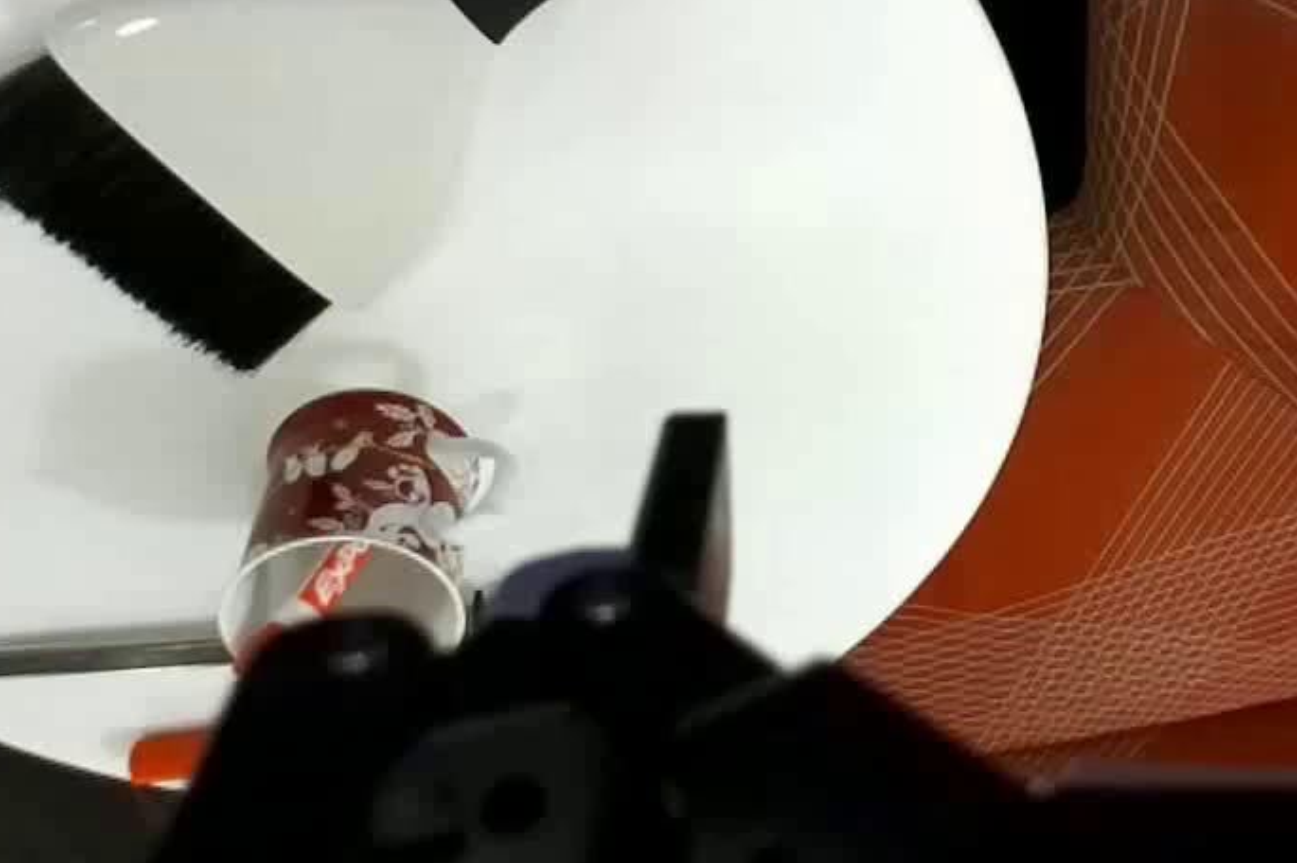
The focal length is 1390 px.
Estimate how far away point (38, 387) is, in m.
0.574
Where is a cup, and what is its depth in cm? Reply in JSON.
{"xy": [377, 470], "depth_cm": 56.1}
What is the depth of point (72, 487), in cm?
60.6
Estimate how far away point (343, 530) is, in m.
0.527
